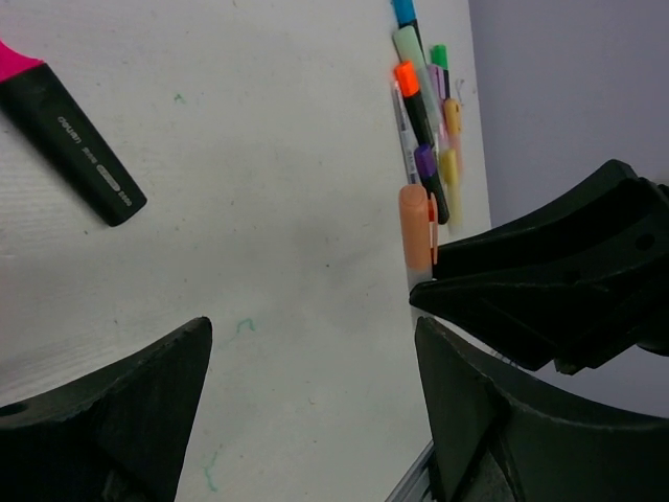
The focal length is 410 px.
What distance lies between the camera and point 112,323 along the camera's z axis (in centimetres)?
20.5

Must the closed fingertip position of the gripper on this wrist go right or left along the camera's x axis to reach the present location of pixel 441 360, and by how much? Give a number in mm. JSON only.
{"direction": "right", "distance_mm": 37}

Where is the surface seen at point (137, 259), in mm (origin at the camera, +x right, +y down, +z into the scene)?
(-109, 3, 216)

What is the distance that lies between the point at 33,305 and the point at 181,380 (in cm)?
11.2

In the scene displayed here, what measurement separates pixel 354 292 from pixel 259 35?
223 millimetres

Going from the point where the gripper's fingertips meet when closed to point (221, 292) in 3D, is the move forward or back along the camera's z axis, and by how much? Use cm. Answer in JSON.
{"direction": "forward", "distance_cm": 11.1}

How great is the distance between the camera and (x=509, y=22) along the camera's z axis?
679 millimetres

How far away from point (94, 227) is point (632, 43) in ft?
2.414

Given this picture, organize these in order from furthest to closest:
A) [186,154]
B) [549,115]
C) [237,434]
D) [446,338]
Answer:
[549,115] > [237,434] > [186,154] > [446,338]

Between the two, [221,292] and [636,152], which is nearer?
[221,292]

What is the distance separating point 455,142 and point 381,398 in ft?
1.112

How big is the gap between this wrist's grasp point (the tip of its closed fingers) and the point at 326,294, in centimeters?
19.6

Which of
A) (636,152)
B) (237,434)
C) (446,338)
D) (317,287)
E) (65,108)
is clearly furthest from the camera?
(636,152)

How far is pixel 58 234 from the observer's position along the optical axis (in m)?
0.187

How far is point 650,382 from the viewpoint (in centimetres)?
66.3

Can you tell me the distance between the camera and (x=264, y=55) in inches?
11.65

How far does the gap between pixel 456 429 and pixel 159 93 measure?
228 millimetres

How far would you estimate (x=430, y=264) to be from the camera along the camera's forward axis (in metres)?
0.217

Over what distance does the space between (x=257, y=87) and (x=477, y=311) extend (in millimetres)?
212

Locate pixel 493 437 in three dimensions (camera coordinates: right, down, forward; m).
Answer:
(0.030, 0.036, 0.080)

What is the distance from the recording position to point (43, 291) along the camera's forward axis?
0.182 meters

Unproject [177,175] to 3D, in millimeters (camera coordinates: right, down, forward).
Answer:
(-96, -46, 237)

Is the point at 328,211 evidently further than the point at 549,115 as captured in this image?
No

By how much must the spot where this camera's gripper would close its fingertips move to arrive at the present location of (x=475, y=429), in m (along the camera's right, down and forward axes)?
(0.038, 0.014, -0.059)

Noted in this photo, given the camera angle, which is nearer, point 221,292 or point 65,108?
point 65,108

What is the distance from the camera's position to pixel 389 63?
0.445m

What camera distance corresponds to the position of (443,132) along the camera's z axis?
525 millimetres
